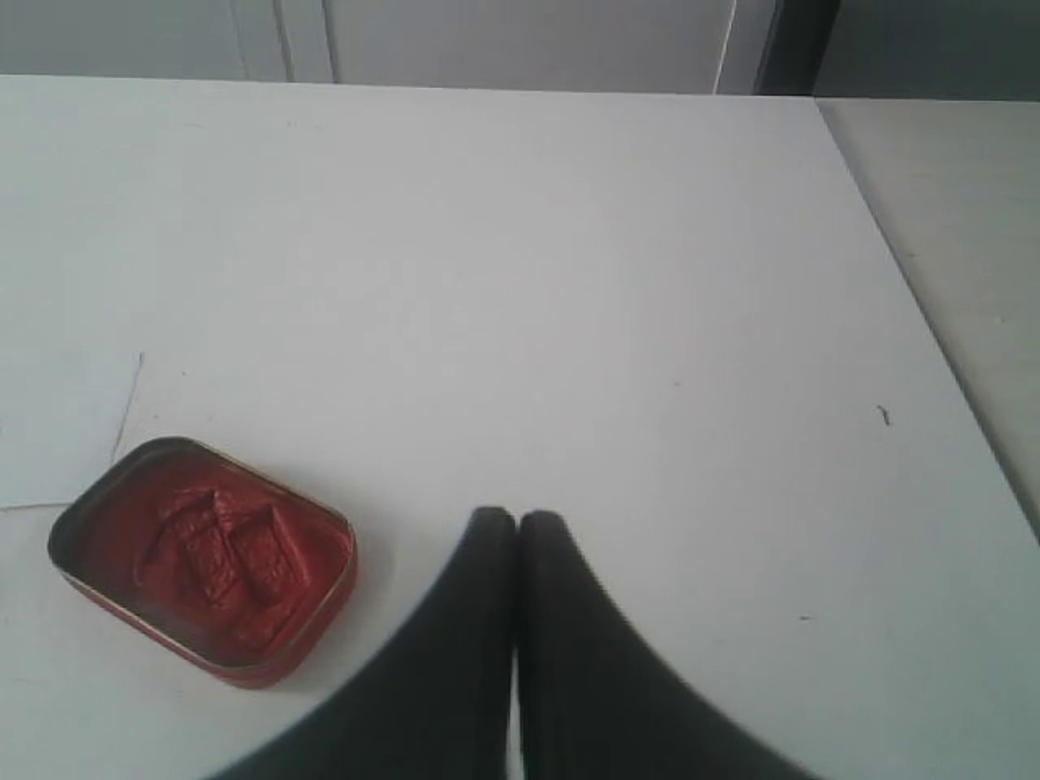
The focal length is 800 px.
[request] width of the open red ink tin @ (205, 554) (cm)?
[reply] 8.6
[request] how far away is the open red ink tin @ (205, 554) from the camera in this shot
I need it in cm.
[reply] 37.4
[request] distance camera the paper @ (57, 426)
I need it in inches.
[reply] 17.3
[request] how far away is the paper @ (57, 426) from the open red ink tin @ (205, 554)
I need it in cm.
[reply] 13.6
